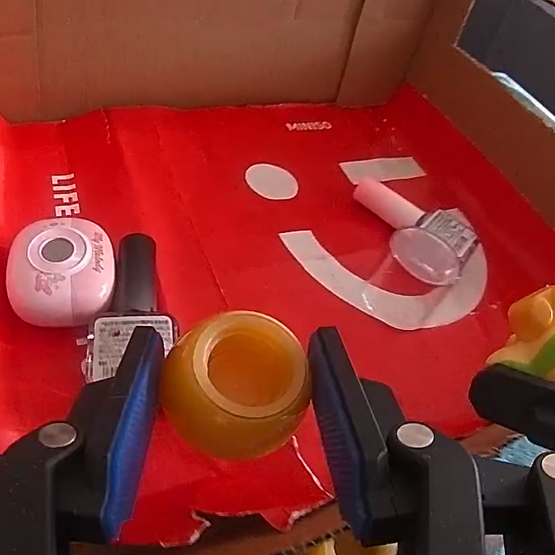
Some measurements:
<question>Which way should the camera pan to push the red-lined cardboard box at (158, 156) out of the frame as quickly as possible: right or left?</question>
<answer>Right</answer>
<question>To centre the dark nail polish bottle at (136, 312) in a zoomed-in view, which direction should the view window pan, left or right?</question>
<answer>Left</answer>
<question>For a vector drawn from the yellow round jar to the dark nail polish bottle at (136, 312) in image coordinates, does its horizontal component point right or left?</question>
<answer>Left</answer>
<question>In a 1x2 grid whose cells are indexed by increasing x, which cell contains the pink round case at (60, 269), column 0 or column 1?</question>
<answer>Column 0</answer>
